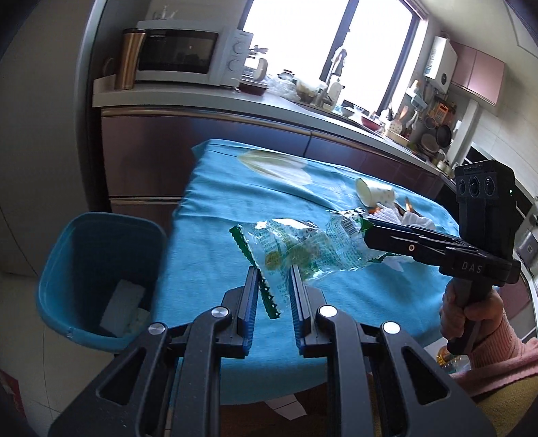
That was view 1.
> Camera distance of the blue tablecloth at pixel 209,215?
The blue tablecloth at pixel 209,215 sits about 0.253 meters away.
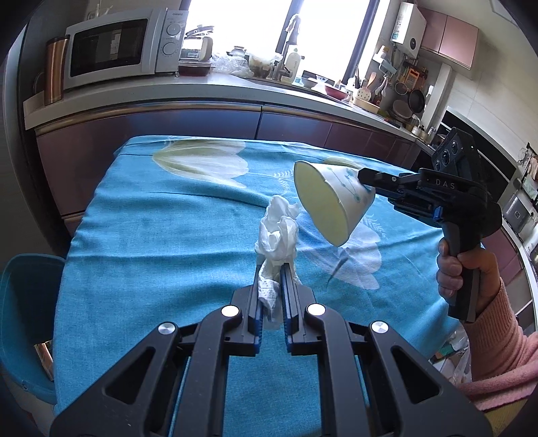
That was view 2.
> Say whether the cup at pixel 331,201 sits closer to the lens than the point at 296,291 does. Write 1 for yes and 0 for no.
0
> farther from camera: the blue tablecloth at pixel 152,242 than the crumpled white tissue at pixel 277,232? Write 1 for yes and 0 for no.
1
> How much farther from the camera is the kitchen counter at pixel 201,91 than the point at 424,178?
My estimate is 0.307 meters.
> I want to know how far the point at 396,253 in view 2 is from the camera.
Roughly 0.265 meters from the viewpoint.
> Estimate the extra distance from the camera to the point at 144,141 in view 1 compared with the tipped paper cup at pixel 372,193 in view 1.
Close to 0.132 meters.
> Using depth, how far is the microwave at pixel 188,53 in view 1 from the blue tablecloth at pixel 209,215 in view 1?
roughly 0.672 meters
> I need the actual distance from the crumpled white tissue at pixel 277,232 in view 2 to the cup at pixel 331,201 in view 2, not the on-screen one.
0.074 meters
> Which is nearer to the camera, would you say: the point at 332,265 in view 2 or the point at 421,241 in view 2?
The point at 332,265 in view 2 is nearer the lens.
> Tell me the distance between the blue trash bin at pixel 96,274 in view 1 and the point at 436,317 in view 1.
Somewhere around 0.589 meters.
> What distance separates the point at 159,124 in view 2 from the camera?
About 0.459 meters.
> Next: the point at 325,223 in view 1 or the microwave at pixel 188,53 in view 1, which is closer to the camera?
the point at 325,223 in view 1
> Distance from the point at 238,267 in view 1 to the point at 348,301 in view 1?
Straight line: 0.129 meters.
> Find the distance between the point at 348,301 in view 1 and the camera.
Depth: 0.214 meters.
